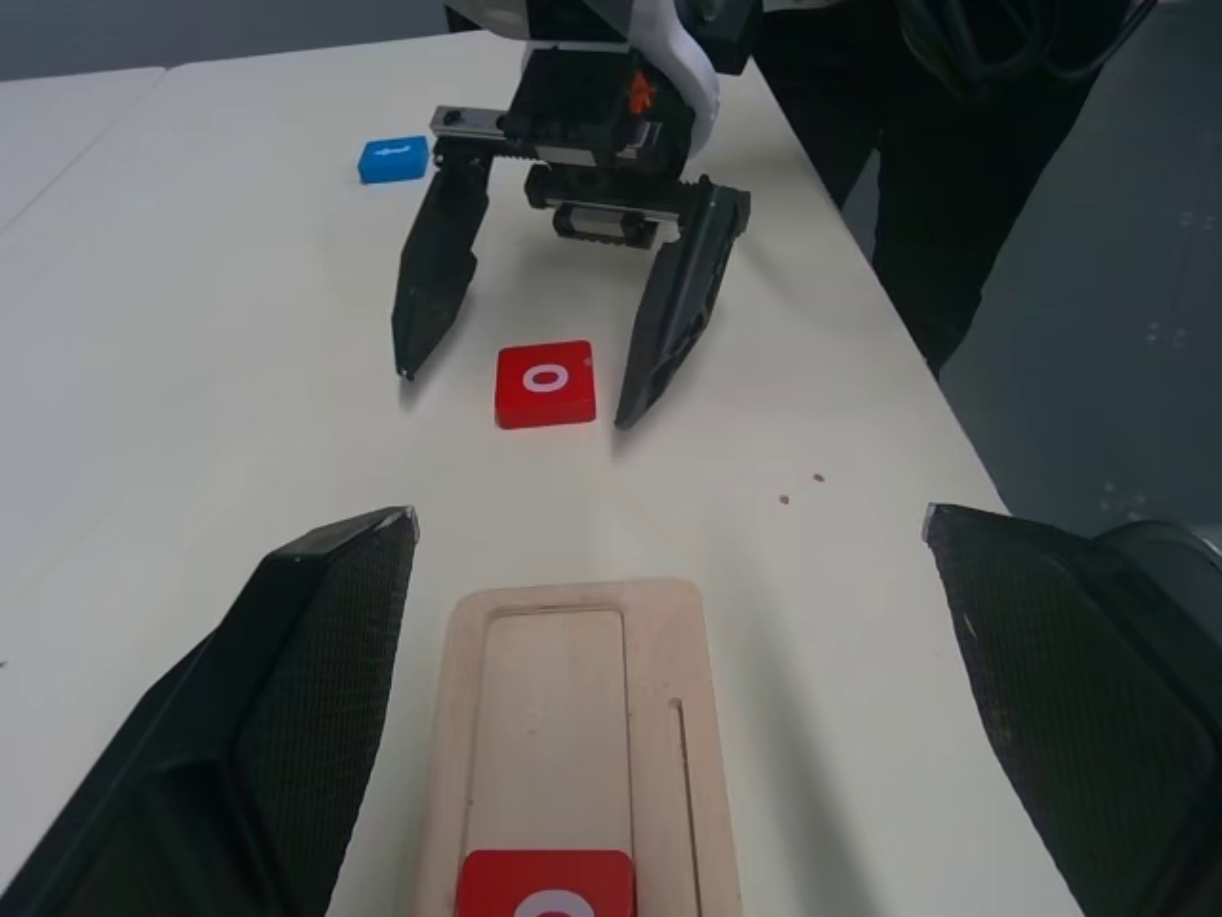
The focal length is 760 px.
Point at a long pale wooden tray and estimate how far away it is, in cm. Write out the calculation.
Location: (575, 721)
Edge pixels: (432, 748), (720, 748)
Apparent size = 720 − 432 = 288 px
Real size ≈ 6.1 cm
Distance from the camera = focal length × real size ÷ apparent size = 760 × 6.1 ÷ 288 = 16.1 cm
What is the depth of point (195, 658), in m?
0.067
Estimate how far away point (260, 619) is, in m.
0.070
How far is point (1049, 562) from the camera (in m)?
0.077
